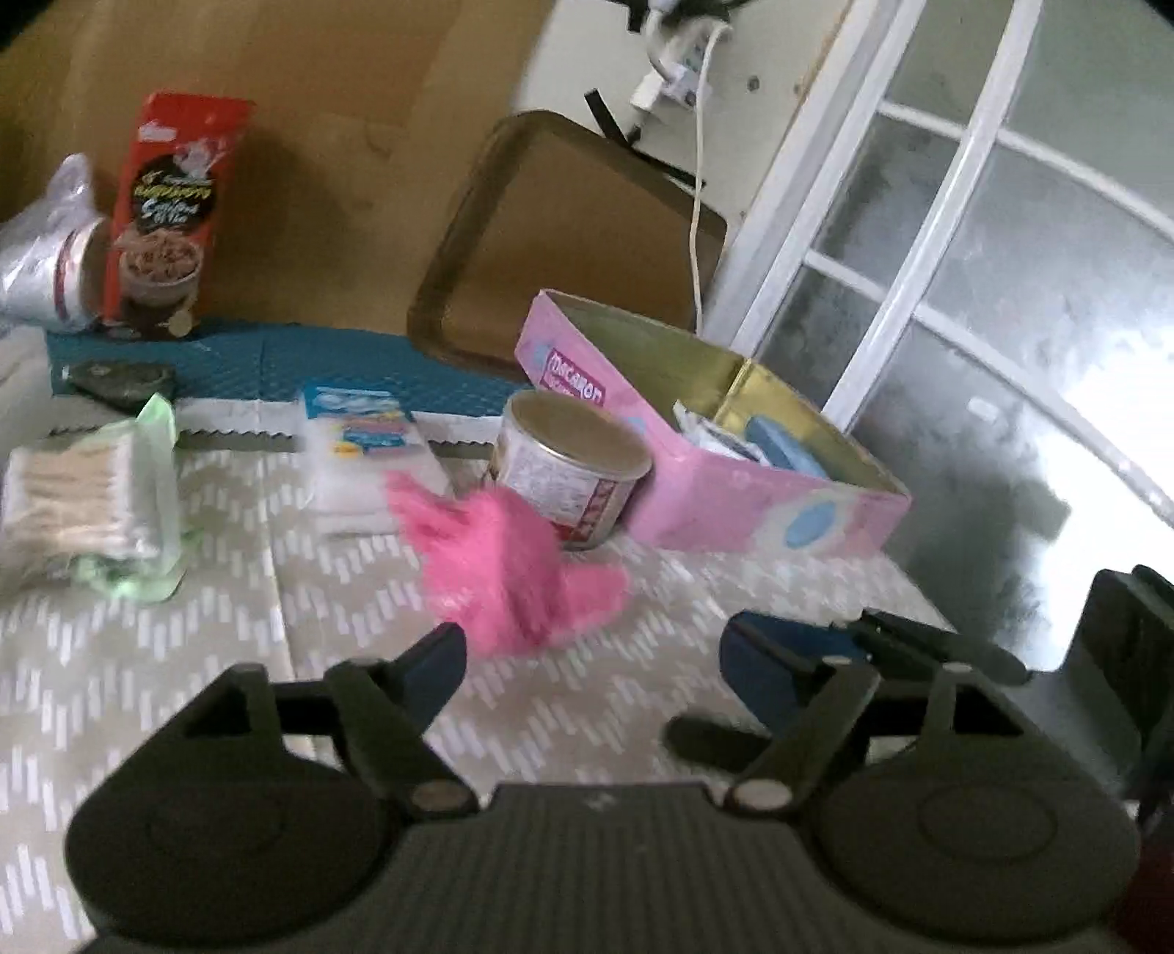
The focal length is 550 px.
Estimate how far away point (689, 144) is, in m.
0.564
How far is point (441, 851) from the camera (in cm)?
4.8
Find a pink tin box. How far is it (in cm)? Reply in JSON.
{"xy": [734, 506], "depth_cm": 33.2}
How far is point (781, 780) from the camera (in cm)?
6.1
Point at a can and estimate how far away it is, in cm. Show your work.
Position in the image: (572, 477)
Endpoints: (502, 417), (625, 506)
Span in pixels = √((625 - 502)² + (506 - 417)²) = 152 px
Physical span ≈ 8.0 cm
Depth = focal length × physical span / span in pixels = 550 × 8.0 / 152 = 28.9 cm
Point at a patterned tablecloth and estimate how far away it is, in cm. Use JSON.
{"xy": [220, 631], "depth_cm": 15.7}
